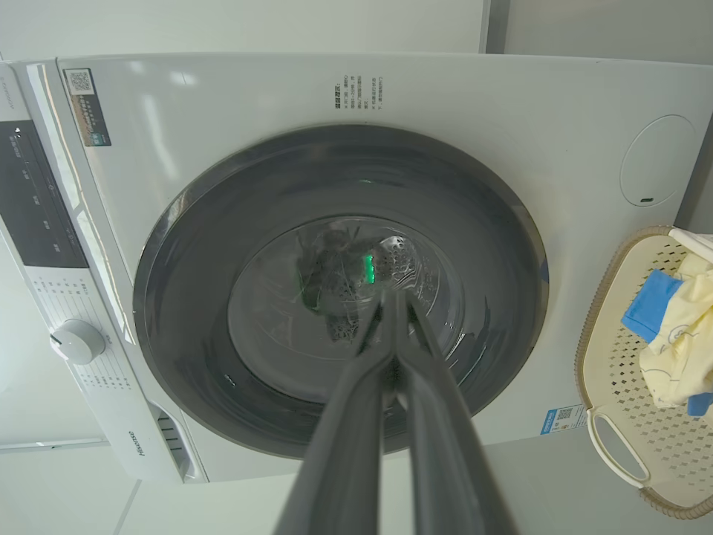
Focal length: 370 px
Prompt: Estimate the camera's range to the dark display panel at pixel 27,192.
Response: 338 mm.

Prompt: Is the blue label at pixel 564,418 located more distant from the camera compared to the spot at pixel 63,137?
Response: Yes.

Prompt: Less than 600 mm between the lens and the spot at pixel 157,360?
Response: Yes.

Prompt: How far is the spot at pixel 408,167 from where the picture was taken?
Response: 309 mm.

Prompt: What's the depth of the spot at pixel 142,422 in this frame?
Response: 473 mm.

